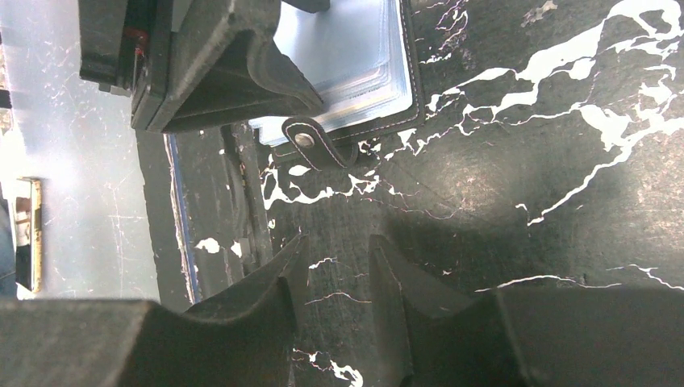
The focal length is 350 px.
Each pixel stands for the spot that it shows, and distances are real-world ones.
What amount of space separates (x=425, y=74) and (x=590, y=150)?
0.255 ft

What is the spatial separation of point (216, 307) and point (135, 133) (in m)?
0.313

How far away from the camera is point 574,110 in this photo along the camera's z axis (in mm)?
136

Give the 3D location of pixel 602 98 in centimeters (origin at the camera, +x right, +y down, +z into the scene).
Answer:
(9.9, -3.7, 13.1)

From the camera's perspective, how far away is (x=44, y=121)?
1.556 feet

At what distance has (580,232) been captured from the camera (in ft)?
0.451

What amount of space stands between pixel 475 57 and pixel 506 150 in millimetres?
44

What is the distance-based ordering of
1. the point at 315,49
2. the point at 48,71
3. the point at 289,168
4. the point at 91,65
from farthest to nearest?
the point at 48,71 > the point at 289,168 > the point at 315,49 > the point at 91,65

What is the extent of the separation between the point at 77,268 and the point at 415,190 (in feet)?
1.497

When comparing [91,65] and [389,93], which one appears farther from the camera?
[389,93]

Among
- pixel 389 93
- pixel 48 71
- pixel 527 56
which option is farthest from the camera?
pixel 48 71

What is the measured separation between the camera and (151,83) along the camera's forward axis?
100 millimetres

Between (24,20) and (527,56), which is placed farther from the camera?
(24,20)

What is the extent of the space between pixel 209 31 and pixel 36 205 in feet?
1.917

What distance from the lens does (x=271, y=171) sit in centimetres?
23.2

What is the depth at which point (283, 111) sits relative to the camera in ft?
0.555

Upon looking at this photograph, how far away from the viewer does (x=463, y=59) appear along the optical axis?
159mm

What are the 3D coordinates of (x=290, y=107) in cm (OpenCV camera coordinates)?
(-2.5, -4.3, 16.7)

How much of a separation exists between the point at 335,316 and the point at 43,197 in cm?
51.3

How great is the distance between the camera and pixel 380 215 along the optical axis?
188mm

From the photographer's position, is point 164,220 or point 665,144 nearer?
point 665,144

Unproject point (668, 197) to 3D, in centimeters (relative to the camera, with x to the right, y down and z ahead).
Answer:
(11.5, 0.0, 12.2)

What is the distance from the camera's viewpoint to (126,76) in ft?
0.412
